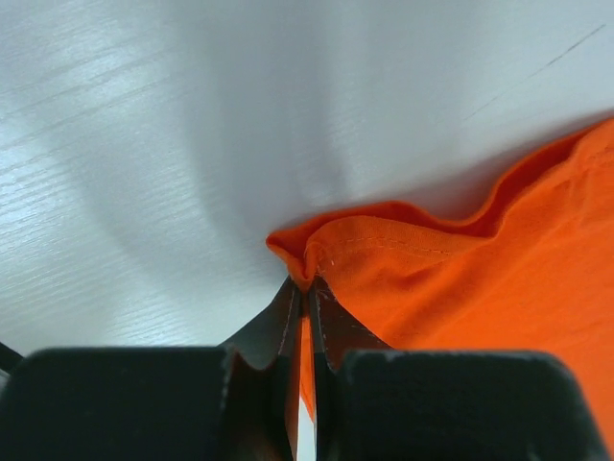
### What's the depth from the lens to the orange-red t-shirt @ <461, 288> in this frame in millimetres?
162

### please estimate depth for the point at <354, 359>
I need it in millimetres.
33

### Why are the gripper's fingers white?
They aren't white; the gripper's fingers are black.

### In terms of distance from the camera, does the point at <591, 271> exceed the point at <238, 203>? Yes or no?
Yes.

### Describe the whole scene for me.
Two dark gripper fingers reach in from the bottom of the view and meet at a bunched bit of cloth. The cloth spreads off to the right with soft folds and a stitched edge. Beneath it is a plain, light greyish surface with some soft shadows.

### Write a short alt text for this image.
A black two-fingered gripper pinches a piece of bright orange fabric over a pale surface.

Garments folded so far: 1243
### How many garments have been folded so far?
1243 garments

